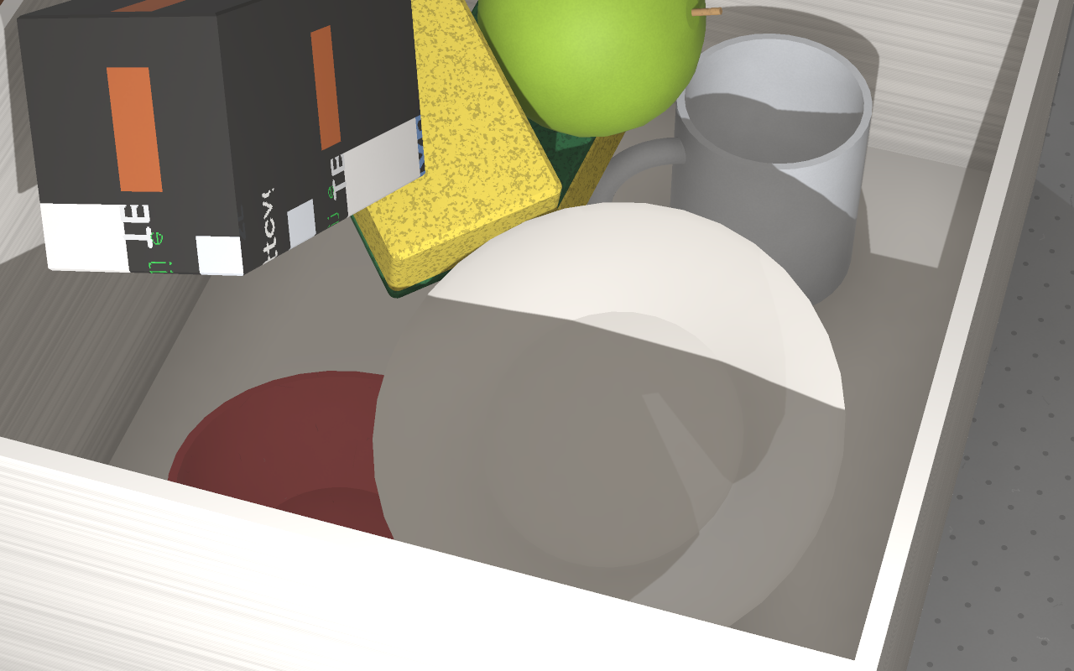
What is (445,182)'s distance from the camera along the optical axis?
80.2 cm

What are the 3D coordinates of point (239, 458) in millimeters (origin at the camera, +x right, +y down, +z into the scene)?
(-101, 42, 847)

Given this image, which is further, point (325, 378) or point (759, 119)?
point (759, 119)

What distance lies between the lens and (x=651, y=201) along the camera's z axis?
0.99 metres

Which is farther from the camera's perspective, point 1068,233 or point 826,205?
point 1068,233

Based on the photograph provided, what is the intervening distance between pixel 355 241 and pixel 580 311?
0.598 feet

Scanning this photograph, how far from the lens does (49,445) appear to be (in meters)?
0.84

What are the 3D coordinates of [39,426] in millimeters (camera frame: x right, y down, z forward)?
(-166, 30, 831)

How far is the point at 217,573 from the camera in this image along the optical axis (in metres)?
0.64

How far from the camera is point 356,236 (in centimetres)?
97.5

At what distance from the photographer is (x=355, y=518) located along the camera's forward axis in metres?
0.85

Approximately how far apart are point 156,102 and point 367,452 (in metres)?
0.21

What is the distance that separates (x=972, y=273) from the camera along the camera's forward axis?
669 millimetres

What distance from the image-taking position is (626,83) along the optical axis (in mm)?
822

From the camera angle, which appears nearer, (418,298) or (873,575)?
(873,575)

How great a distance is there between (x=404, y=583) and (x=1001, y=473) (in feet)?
1.15

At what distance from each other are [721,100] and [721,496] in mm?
217
